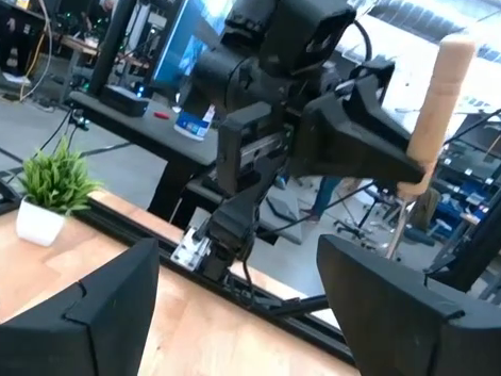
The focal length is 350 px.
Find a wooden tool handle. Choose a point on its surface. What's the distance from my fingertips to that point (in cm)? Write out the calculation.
Where the fingertips would meet: pixel (235, 248), depth: about 11.0 cm
Wooden tool handle: pixel (457, 45), depth: about 16.9 cm
Forward = object depth - fingertip depth = 16.9 - 11.0 = 5.9 cm
Right of the fingertips: about 11.6 cm
Down from the fingertips: about -9.0 cm
Distance = sqrt(forward^2 + right^2 + down^2) = sqrt(5.9^2 + 11.6^2 + (-9.0)^2) = 15.8 cm
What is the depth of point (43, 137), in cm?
334.1
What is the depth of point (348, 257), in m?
0.09
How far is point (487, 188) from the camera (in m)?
4.74
